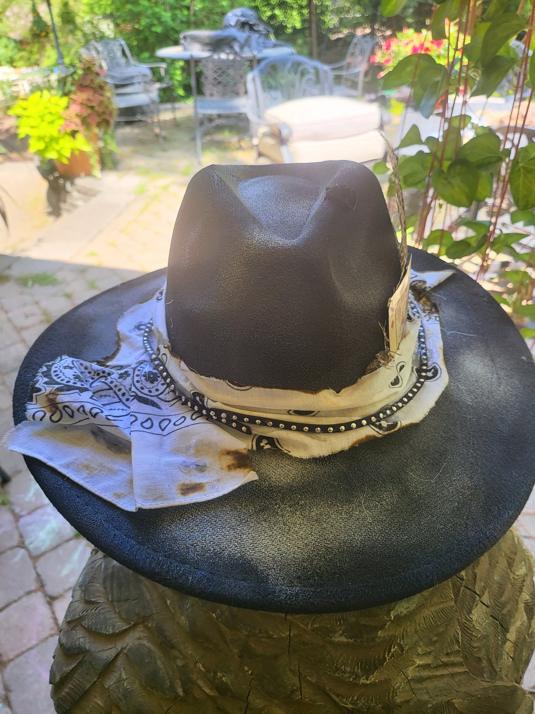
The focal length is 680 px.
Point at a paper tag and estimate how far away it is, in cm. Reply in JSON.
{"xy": [398, 310], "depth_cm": 48.0}
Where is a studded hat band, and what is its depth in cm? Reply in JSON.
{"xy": [277, 422], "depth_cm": 47.3}
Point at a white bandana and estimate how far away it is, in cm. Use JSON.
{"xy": [193, 445], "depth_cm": 46.7}
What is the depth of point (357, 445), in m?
0.49
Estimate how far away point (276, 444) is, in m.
0.48
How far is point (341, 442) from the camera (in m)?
0.48
